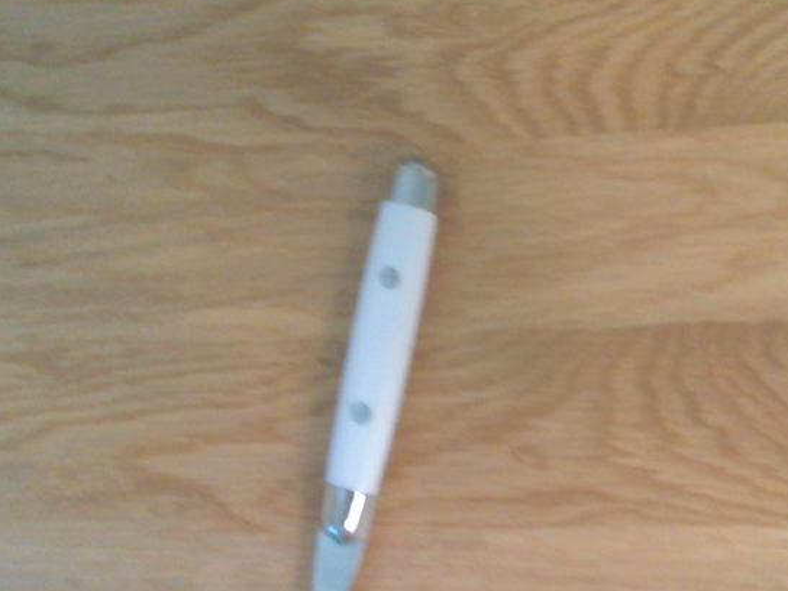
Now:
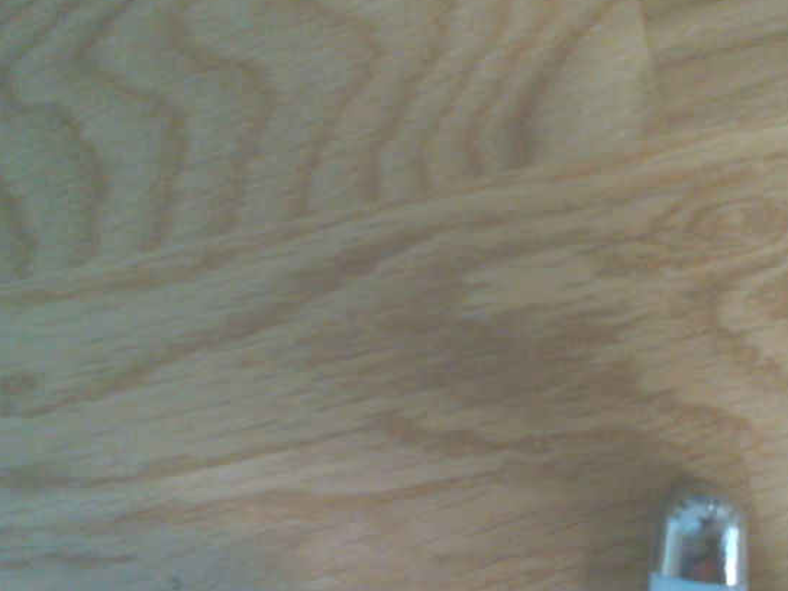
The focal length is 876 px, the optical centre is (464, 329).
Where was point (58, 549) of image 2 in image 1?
[48, 148]
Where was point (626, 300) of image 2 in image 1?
[404, 53]
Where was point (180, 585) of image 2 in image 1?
[114, 181]
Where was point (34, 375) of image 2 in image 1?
[52, 44]
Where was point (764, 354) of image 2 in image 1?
[479, 99]
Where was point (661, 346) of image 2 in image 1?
[419, 84]
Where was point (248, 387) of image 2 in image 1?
[173, 70]
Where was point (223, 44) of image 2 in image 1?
out of view
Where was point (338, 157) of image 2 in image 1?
out of view
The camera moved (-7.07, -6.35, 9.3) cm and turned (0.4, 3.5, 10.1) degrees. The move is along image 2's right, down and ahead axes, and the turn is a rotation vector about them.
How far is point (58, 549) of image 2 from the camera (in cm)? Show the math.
In image 1: (48, 148)
Lens distortion: small
Corrected for the turn = (48, 148) rotated by (-0.4, -3.5, -10.1) degrees = (-45, 231)
Disparity in y = 231 - 549 = -318 px
Pixels from centre = 231 - 329 = -98 px
Depth = (focal length * move down - pixels from centre * move ahead) / disparity = (876 * (-6.35) - (-98) * 9.3) / (-318) = (-5562.6 - (-911.4)) / (-318) = -4651.2 / (-318) = 14.6 cm
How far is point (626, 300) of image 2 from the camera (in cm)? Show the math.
In image 1: (404, 53)
Lens distortion: small
Corrected for the turn = (404, 53) rotated by (-0.4, -3.5, -10.1) degrees = (303, 77)
Disparity in x = 303 - 626 = -323 px
Pixels from centre = 303 - 464 = -161 px
Depth = (focal length * move right - pixels from centre * move ahead) / disparity = (876 * (-7.07) - (-161) * 9.3) / (-323) = (-6193.32 - (-1497.3)) / (-323) = -4696.02 / (-323) = 14.5 cm
